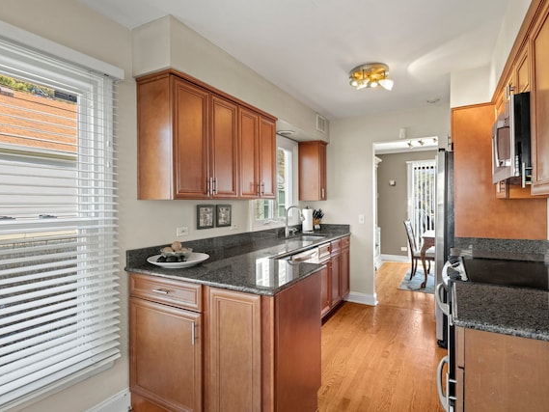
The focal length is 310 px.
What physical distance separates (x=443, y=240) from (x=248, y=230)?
1.92 m

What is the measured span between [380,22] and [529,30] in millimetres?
901

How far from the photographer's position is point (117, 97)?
6.77 ft

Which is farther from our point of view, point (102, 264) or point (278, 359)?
point (102, 264)

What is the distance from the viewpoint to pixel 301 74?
297cm

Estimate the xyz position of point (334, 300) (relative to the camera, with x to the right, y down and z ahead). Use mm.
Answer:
(738, 1167, 3795)

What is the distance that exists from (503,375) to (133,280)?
6.67 feet

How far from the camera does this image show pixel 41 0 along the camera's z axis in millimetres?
1686

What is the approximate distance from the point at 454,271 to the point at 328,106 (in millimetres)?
2599

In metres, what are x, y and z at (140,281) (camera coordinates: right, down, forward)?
(-0.89, 0.50, 2.04)

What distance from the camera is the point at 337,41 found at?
7.75 feet

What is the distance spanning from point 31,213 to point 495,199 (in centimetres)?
334

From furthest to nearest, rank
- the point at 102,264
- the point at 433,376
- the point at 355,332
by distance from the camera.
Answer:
the point at 355,332, the point at 433,376, the point at 102,264

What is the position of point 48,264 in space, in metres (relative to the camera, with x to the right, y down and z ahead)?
(-1.26, 0.33, 1.71)

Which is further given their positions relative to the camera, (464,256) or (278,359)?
(464,256)

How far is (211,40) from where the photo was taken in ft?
7.62

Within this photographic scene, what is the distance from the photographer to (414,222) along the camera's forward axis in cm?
679

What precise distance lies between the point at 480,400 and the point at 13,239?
224 cm

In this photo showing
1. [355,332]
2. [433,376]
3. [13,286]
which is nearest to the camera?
[13,286]

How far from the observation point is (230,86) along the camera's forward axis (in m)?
2.56

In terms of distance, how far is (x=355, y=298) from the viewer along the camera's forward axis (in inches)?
170

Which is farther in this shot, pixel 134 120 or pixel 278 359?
pixel 134 120

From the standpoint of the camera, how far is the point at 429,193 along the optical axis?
658cm
